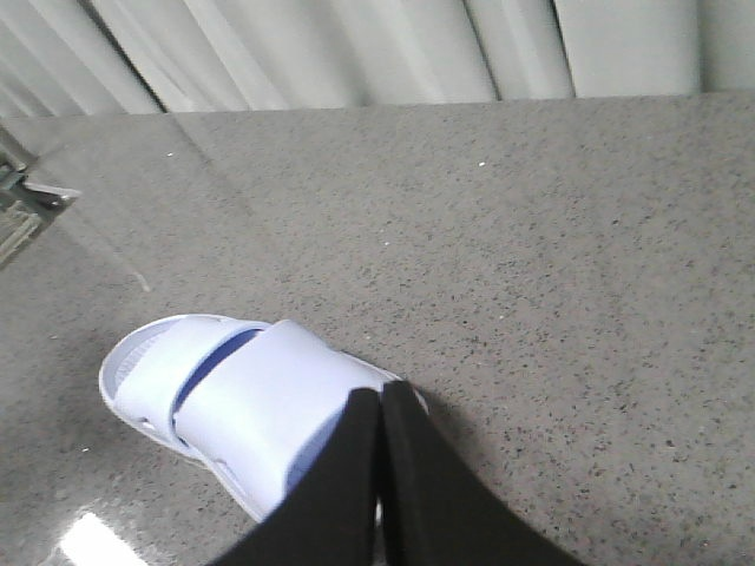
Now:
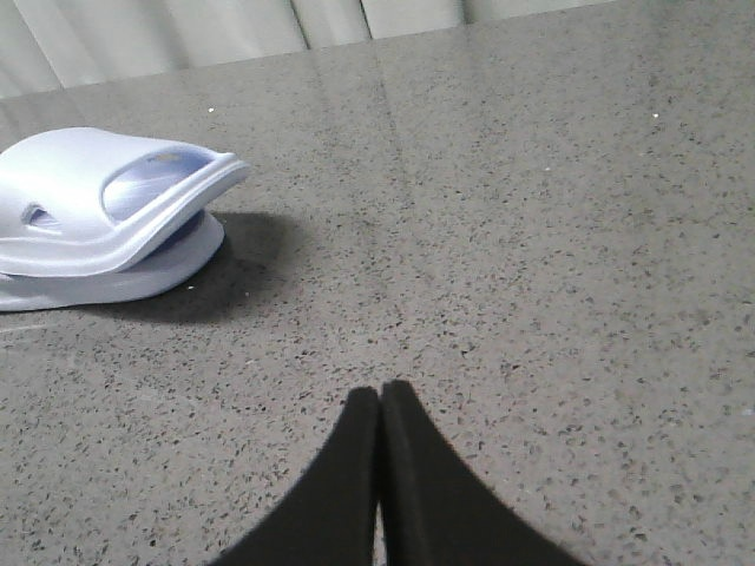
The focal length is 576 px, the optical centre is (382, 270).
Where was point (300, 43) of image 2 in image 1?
[489, 92]
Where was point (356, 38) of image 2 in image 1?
[557, 94]
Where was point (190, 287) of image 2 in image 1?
hidden
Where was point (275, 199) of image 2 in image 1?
[452, 372]
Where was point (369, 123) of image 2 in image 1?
[565, 264]
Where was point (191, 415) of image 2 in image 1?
out of view
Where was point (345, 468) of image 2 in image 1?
on the gripper
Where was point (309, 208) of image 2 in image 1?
[489, 402]
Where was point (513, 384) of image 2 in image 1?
out of view
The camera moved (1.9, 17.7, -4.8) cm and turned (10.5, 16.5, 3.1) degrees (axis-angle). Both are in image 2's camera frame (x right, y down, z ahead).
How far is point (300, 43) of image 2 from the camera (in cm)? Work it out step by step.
In image 1: (489, 92)
Lens distortion: small
Corrected for the turn = (489, 92) rotated by (-10.5, -16.5, -3.1) degrees = (314, 203)
Disparity in y = 203 - 43 = 160 px
Pixels from centre = 203 - 270 = -67 px
Depth = (focal length · move down - pixels from centre · move ahead) / disparity = (576 · 17.7 - (-67) · (-4.8)) / 160 = (10195.2 - 321.6) / 160 = 9873.6 / 160 = 61.7 cm
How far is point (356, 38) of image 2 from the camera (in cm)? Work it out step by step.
In image 1: (557, 94)
Lens distortion: small
Corrected for the turn = (557, 94) rotated by (-10.5, -16.5, -3.1) degrees = (376, 206)
Disparity in y = 206 - 38 = 168 px
Pixels from centre = 206 - 270 = -64 px
Depth = (focal length · move down - pixels from centre · move ahead) / disparity = (576 · 17.7 - (-64) · (-4.8)) / 168 = (10195.2 - 307.2) / 168 = 9888 / 168 = 58.9 cm
